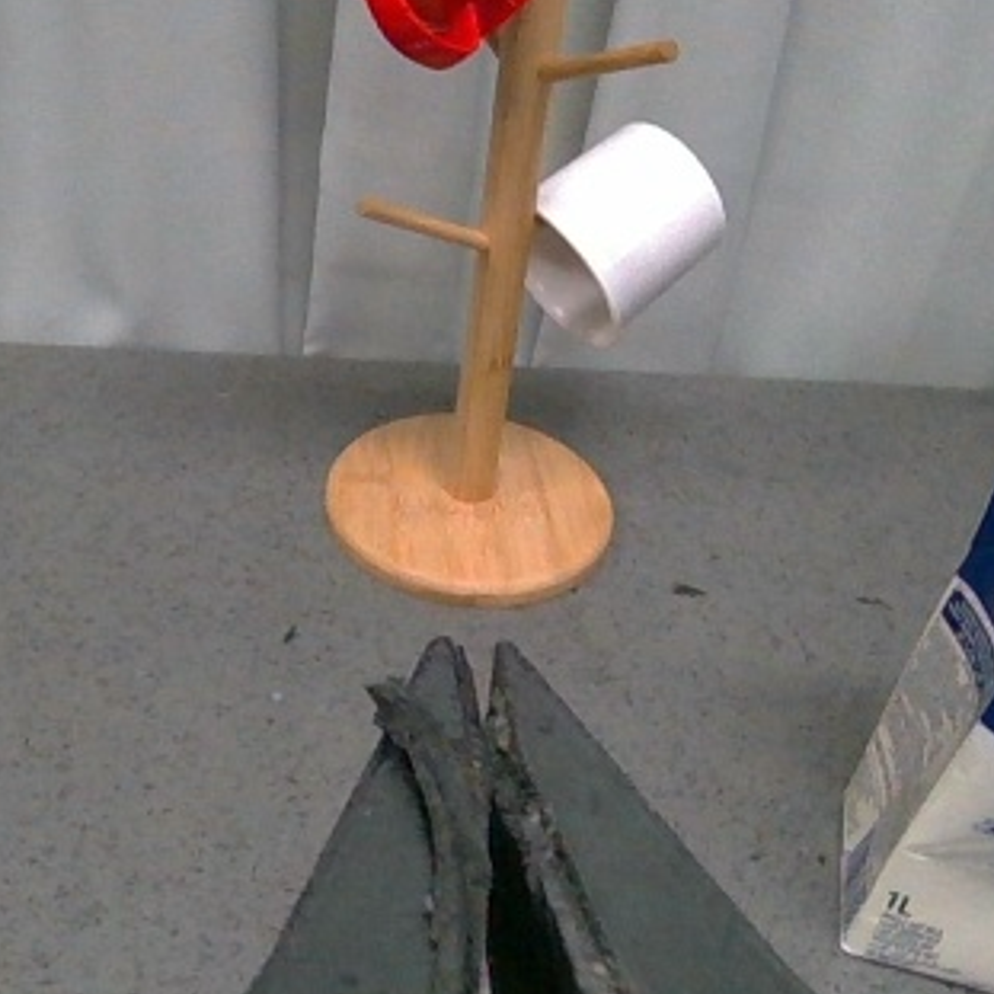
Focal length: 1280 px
Would you mind estimating how wide the cup @ 634,209 is? Use centimetres. Roughly is fine. Digits only.
6

Before I go further, how long is the cup @ 634,209? Use centimetres. Roughly is fine. Digits only.
9

the depth at the cup @ 634,209? Use centimetres. Roughly is fine. Digits only.
51

